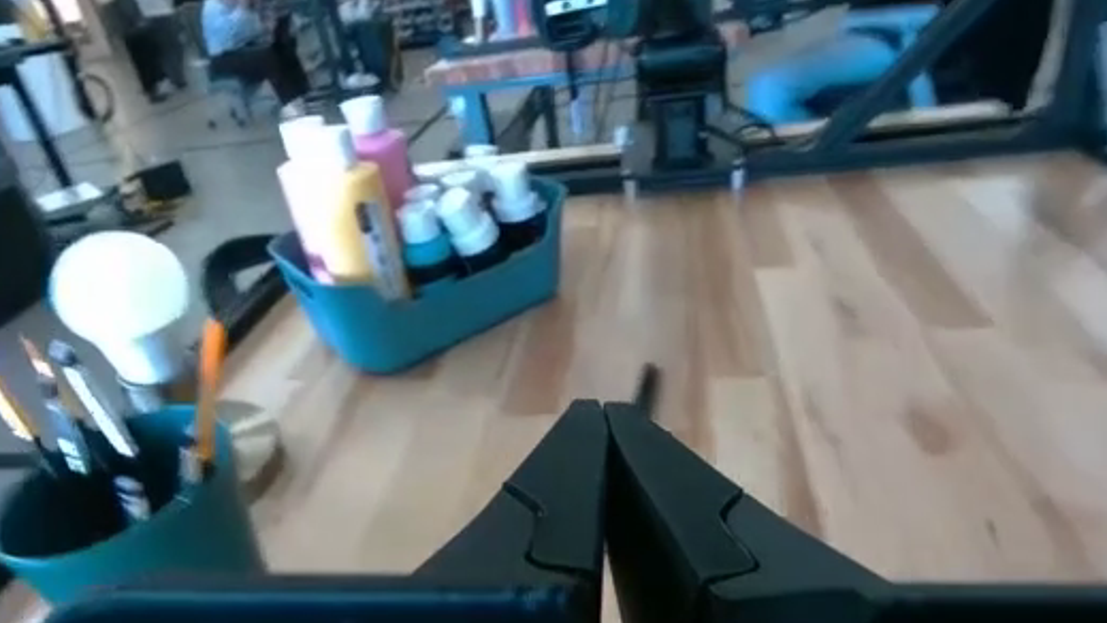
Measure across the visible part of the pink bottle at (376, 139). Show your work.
True size ≈ 7.5 cm
Edges: (351, 99), (408, 189)
Apparent size = √((408 − 351)² + (189 − 99)²) = 107 px
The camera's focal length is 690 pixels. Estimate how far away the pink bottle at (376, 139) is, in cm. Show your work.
Depth = focal length × true size ÷ apparent size = 690 × 7.5 ÷ 107 = 48.4 cm
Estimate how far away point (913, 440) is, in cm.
35.0
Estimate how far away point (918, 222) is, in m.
0.56
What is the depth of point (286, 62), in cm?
497.6
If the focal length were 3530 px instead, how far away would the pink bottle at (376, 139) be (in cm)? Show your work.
Depth = focal length × true size ÷ apparent size = 3530 × 7.5 ÷ 107 = 247.4 cm
